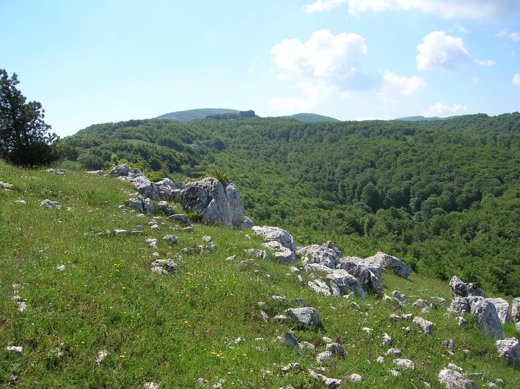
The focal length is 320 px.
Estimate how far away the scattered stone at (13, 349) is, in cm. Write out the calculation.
Opposite edges: (6, 347), (23, 350)
Real span ≈ 30.7 cm
Apparent span = √((23 - 6)² + (350 - 347)²) = 17 px
Distance from the camera = focal length × real span / apparent span = 320 × 30.7 / 17 = 577.9 cm
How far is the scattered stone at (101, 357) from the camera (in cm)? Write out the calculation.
Opposite edges: (106, 350), (95, 364)
Real span ≈ 33.4 cm
Apparent span = √((106 - 95)² + (364 - 350)²) = 18 px
Distance from the camera = focal length × real span / apparent span = 320 × 33.4 / 18 = 593.8 cm
